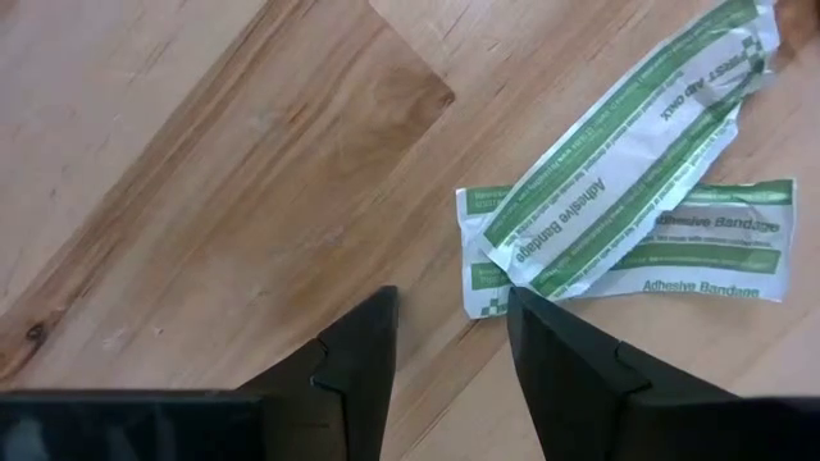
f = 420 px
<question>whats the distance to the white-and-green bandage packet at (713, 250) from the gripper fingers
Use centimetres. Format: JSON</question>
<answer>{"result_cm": 6.4}</answer>
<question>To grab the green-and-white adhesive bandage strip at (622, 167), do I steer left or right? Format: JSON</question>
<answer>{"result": "right"}</answer>
